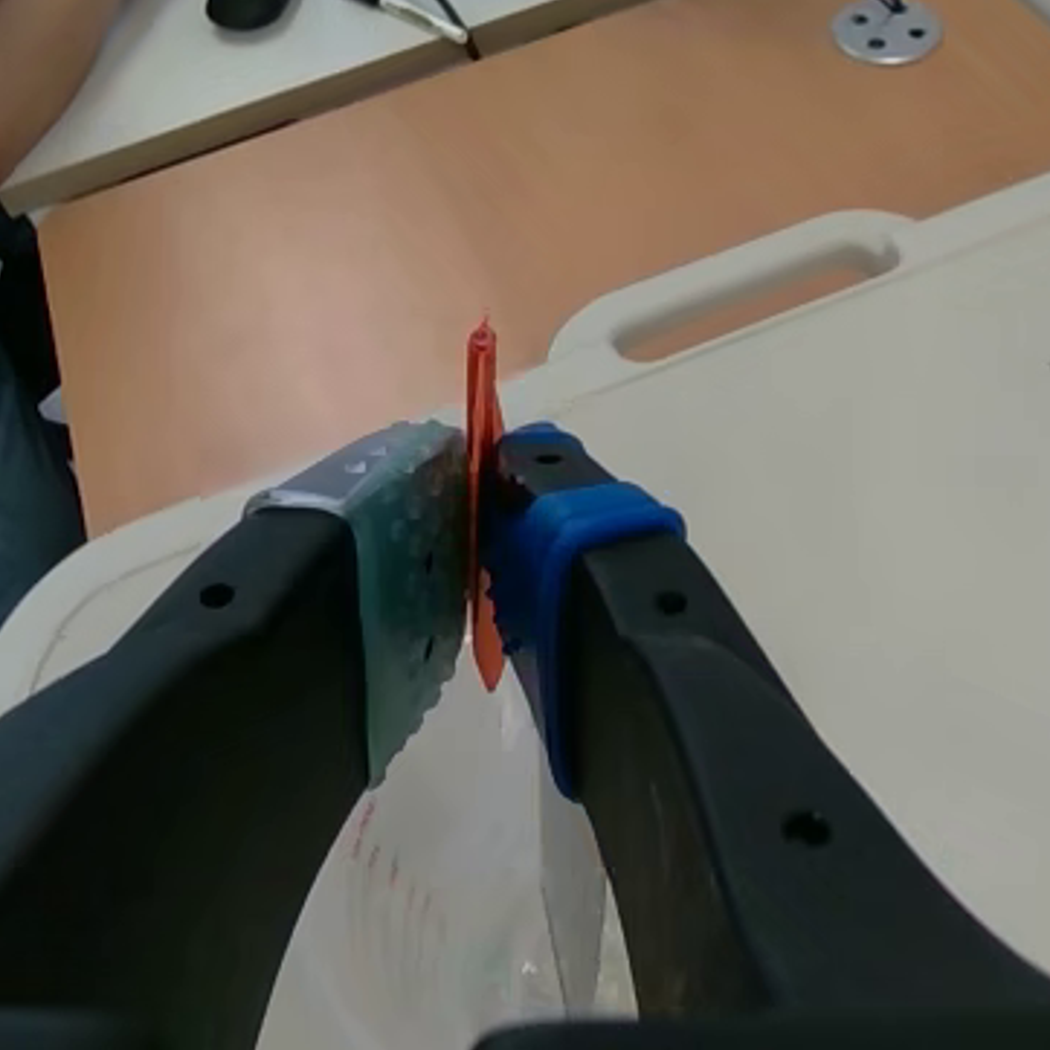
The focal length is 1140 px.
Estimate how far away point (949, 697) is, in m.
0.30
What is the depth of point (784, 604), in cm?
31.7
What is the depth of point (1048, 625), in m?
0.30
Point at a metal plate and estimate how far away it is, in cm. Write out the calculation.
Location: (877, 36)
Edge pixels: (833, 28), (940, 36)
Span in pixels = sqrt((940 - 833)^2 + (36 - 28)^2) = 107 px
Physical span ≈ 7.5 cm
Distance from the camera = focal length * physical span / span in pixels = 1140 * 7.5 / 107 = 79.9 cm
